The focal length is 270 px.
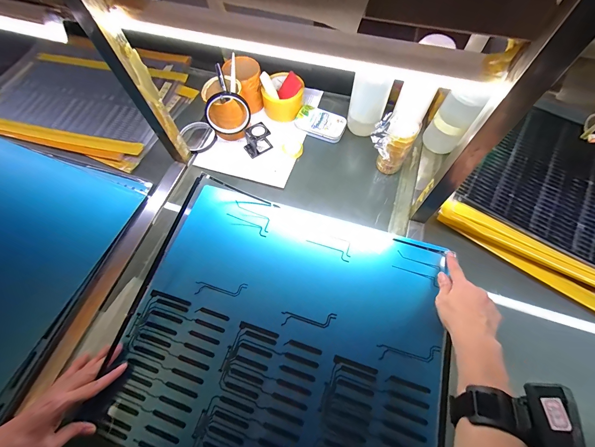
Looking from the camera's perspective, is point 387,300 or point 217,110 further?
point 217,110

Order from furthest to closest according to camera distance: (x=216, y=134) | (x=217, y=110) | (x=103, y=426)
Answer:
(x=216, y=134) → (x=217, y=110) → (x=103, y=426)

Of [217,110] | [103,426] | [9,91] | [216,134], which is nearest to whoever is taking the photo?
[103,426]

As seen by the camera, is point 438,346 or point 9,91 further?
point 9,91

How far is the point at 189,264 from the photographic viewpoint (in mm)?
499

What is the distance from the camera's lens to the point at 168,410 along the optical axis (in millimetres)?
406

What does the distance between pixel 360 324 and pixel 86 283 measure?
496mm

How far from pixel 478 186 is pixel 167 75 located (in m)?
0.83

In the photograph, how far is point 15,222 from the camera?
722mm

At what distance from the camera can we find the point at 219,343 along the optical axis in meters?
0.44

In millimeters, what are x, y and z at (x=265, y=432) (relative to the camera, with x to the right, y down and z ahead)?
(-45, 299, 387)

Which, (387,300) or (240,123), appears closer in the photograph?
(387,300)

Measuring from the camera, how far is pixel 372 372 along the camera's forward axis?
41.3cm

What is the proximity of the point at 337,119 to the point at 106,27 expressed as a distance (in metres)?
0.43

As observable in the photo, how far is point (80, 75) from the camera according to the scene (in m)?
0.80

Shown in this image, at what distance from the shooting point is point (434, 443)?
0.35m

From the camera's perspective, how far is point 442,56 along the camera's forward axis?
0.31 m

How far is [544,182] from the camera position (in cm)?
54.0

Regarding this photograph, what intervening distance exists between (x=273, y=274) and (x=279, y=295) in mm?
40

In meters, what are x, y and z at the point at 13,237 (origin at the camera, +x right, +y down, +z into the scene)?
(-0.780, 0.039, 0.743)

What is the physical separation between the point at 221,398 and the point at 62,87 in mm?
939

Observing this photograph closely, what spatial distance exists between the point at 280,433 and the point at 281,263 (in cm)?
25.1

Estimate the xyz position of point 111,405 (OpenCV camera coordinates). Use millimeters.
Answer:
(-282, 276, 411)
